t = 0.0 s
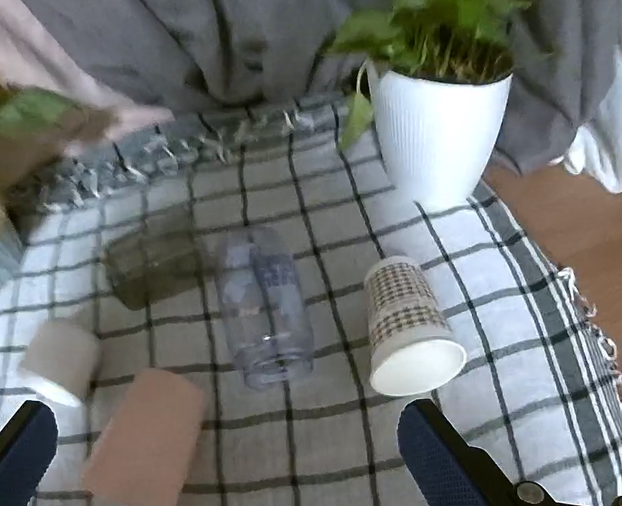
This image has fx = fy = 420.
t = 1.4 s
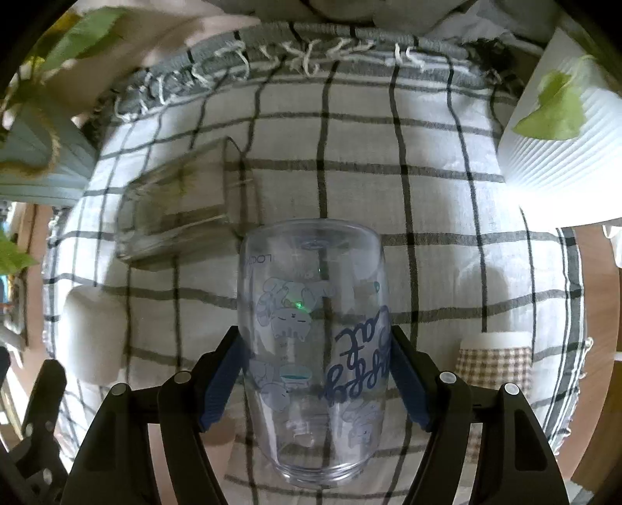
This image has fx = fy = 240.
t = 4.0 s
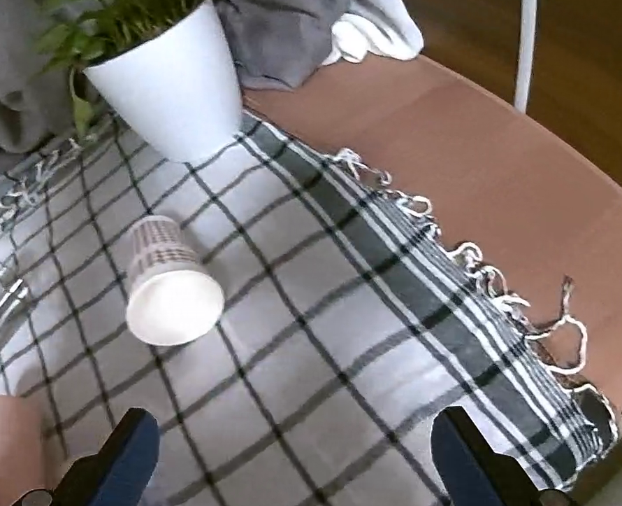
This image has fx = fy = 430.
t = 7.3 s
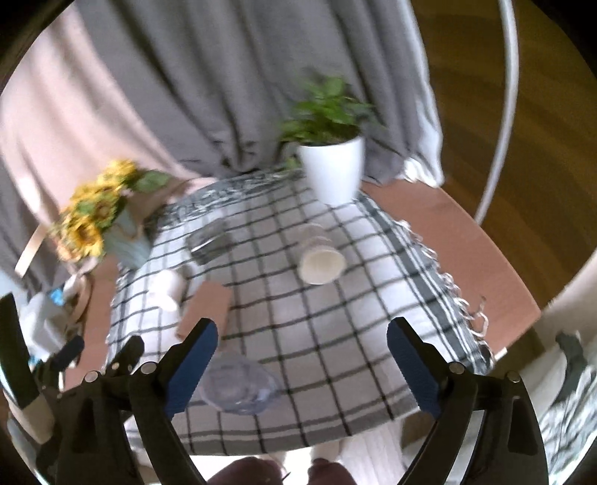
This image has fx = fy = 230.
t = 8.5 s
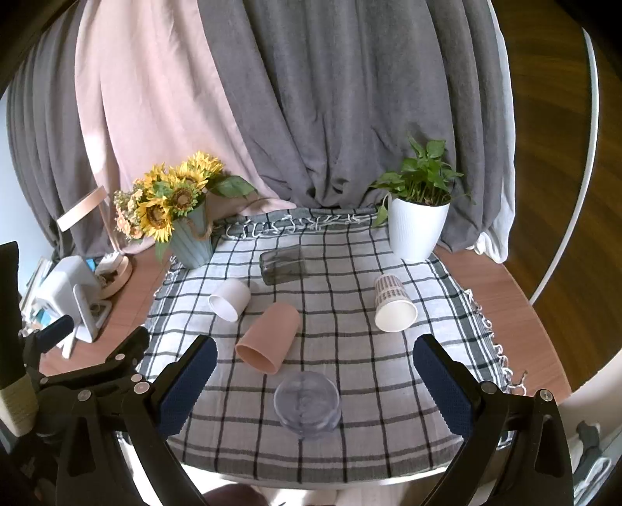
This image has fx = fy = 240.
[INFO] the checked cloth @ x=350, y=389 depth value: 13 in
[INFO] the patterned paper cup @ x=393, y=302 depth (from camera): 14 in
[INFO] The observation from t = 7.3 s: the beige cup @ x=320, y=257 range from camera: 14 in
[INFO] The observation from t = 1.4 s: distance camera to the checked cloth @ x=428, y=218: 6 in
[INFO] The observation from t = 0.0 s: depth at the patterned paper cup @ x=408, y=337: 11 in
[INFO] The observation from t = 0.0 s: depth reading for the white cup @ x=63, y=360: 12 in
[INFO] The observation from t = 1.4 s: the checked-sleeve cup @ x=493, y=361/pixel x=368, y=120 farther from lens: pixel x=368, y=120
